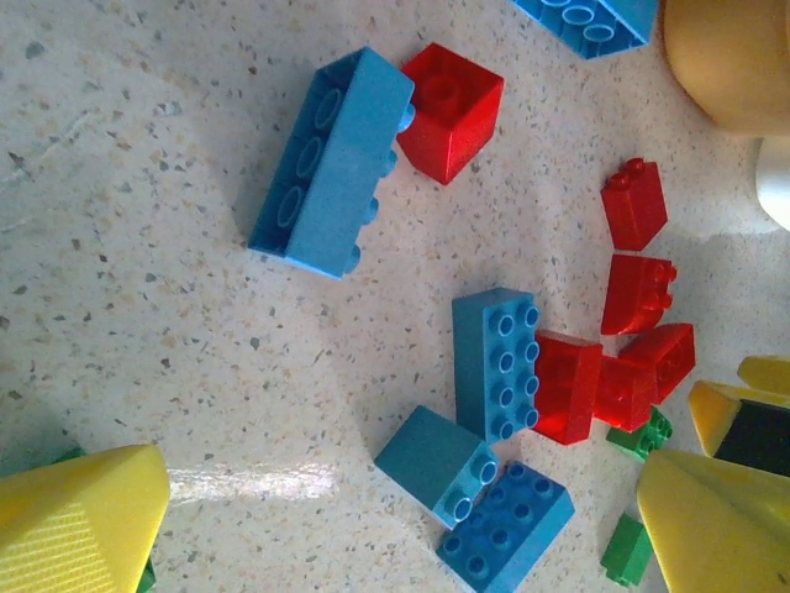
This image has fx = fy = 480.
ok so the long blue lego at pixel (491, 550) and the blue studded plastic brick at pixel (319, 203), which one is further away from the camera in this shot The long blue lego
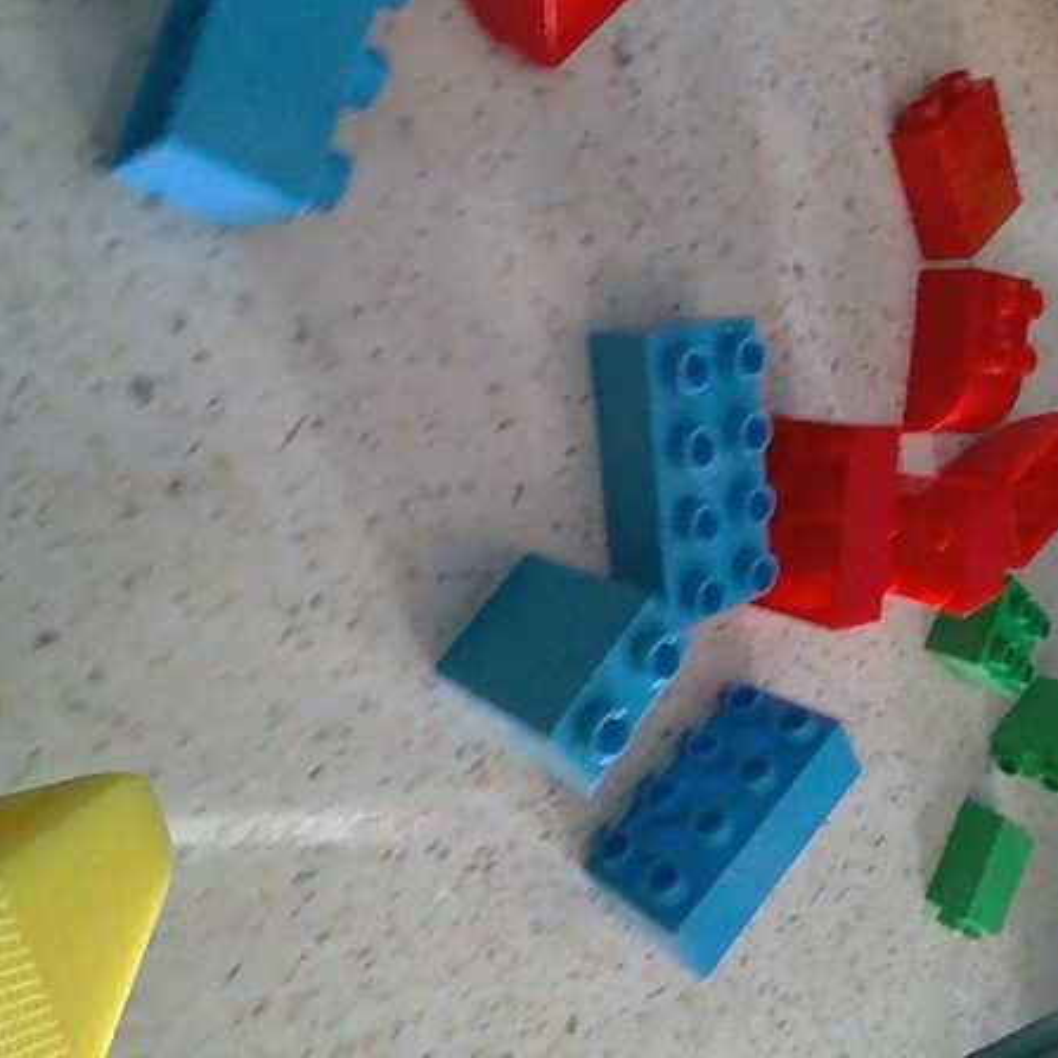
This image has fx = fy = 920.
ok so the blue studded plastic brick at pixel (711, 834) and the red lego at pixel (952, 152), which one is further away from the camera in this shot The red lego
